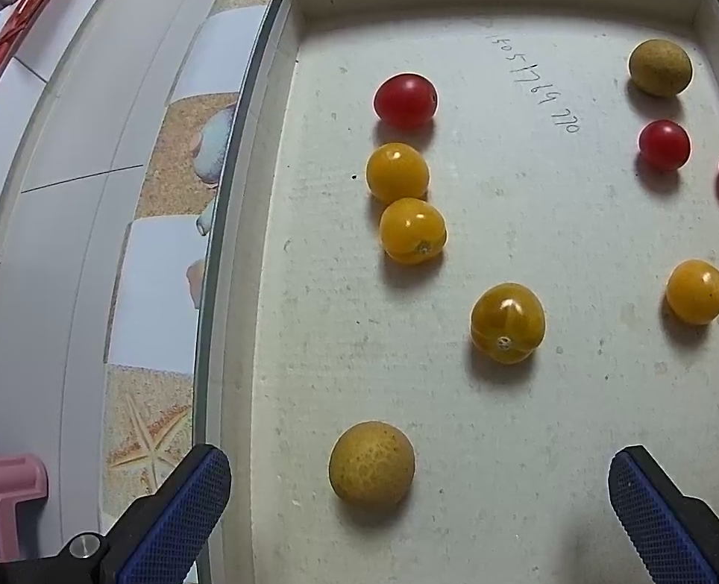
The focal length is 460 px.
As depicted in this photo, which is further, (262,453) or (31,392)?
(31,392)

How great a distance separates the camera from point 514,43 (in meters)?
0.176

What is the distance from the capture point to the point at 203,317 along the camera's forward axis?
138 millimetres

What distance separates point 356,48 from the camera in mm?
194

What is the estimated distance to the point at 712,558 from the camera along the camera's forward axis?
51 millimetres

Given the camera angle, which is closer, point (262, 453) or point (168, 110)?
point (262, 453)

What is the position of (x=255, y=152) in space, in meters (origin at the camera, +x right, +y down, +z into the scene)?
(-0.041, -0.054, 0.169)

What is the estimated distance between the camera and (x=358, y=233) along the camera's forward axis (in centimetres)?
16.8

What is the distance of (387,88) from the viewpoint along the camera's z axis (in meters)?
0.160

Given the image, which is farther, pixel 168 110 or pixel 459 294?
pixel 168 110

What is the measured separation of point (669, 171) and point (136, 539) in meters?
0.203

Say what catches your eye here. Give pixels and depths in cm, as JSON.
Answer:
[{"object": "shallow white tray", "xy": [265, 120], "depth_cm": 17.7}, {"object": "red cherry tomato", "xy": [405, 99], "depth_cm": 15.8}, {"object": "tan round fruit", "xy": [371, 463], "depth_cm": 12.2}, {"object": "greenish-brown round fruit", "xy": [661, 66], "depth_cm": 13.6}, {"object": "larger yellow tomato", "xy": [508, 323], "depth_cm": 12.7}]

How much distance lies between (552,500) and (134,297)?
0.600ft

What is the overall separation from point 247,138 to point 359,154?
44 mm

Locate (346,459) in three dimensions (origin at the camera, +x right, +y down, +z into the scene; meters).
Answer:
(-0.004, 0.047, 0.125)

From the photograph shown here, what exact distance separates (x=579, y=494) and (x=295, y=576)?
104 mm

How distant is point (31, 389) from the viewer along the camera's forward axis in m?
0.920

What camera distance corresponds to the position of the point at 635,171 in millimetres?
149
